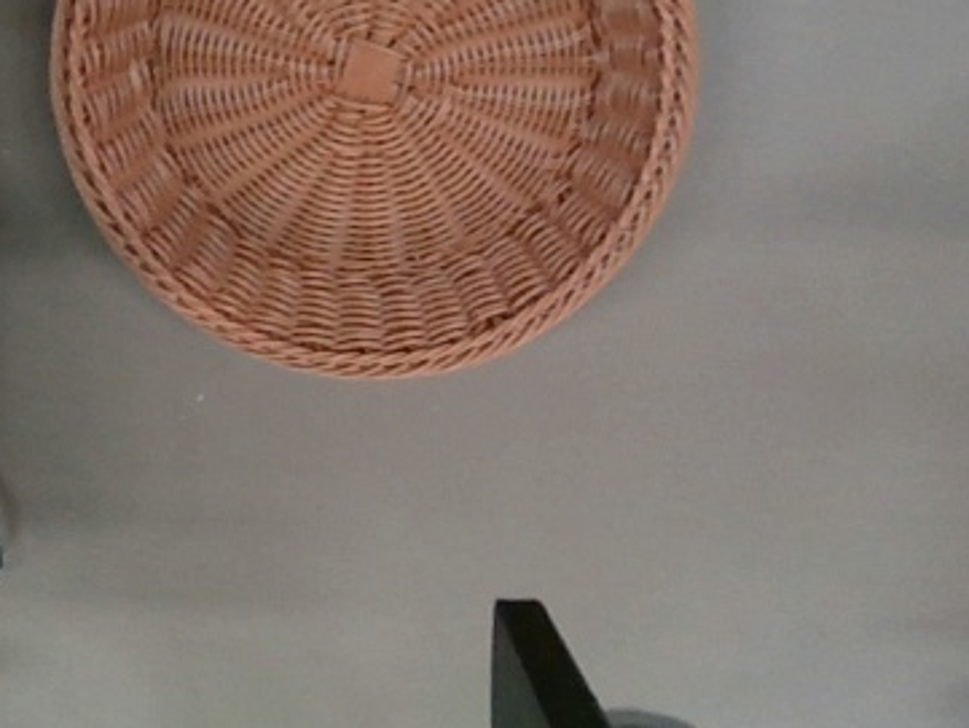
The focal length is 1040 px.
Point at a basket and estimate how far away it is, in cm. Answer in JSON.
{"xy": [377, 28], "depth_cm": 51.0}
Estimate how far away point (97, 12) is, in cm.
48.1
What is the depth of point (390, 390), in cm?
59.1
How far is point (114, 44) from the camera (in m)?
0.497
